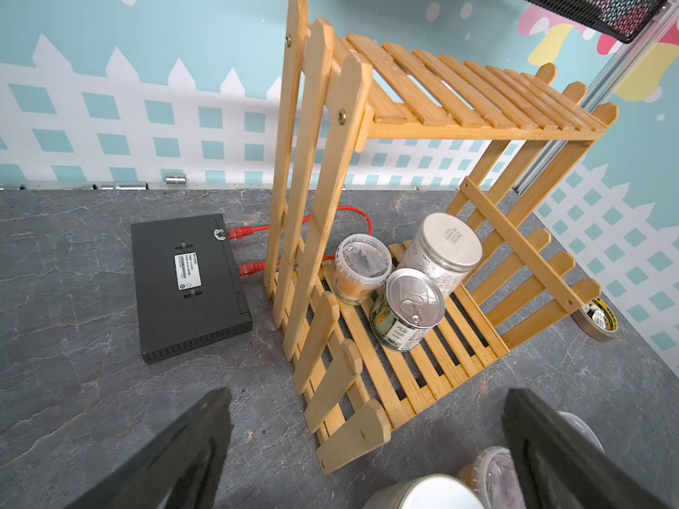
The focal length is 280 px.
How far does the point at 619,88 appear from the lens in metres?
0.56

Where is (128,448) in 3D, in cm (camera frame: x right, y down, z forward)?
(-17.5, 15.2, 26.1)

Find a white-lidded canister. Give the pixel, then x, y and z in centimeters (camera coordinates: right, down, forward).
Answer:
(441, 251), at (12.4, -0.4, 33.1)

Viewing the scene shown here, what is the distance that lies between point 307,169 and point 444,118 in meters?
0.09

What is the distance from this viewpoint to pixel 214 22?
0.34m

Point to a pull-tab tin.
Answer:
(408,308)

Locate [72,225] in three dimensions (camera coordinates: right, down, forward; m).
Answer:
(-0.315, -0.034, 0.368)

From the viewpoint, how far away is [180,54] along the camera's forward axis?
0.35 meters

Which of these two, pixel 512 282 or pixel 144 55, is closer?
pixel 144 55

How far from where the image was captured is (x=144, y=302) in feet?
1.01

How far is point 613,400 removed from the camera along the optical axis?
40.5 centimetres

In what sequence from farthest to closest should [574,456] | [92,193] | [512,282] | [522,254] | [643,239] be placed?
[643,239] → [512,282] → [92,193] → [522,254] → [574,456]

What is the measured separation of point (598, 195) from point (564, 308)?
502 mm

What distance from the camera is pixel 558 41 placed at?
1.600ft

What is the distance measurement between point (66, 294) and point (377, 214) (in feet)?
1.39

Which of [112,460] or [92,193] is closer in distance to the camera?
[112,460]

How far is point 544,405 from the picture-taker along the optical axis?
77mm

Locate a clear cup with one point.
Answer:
(361, 268)

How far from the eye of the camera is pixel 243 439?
28.0cm

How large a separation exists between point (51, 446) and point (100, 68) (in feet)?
1.17
